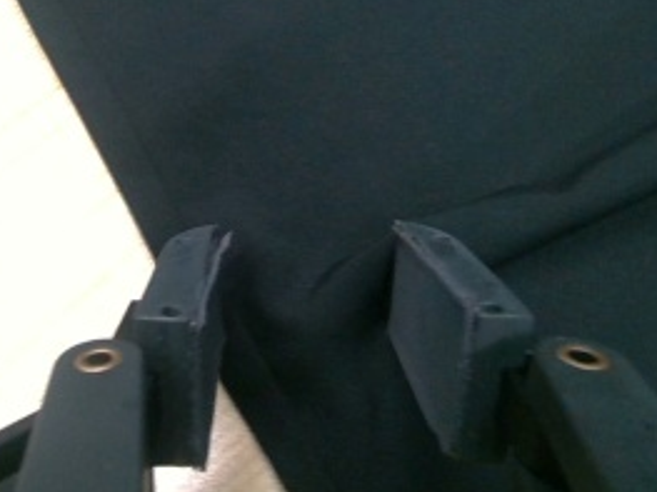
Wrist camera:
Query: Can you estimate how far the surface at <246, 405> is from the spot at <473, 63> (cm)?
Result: 10.4cm
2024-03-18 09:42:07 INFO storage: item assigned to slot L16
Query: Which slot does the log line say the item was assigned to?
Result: The item was assigned to slot L16.
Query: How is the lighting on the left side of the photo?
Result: The left side is very bright and looks washed out.
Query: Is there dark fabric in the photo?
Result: Yes, there is.
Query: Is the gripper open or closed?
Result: It is open.
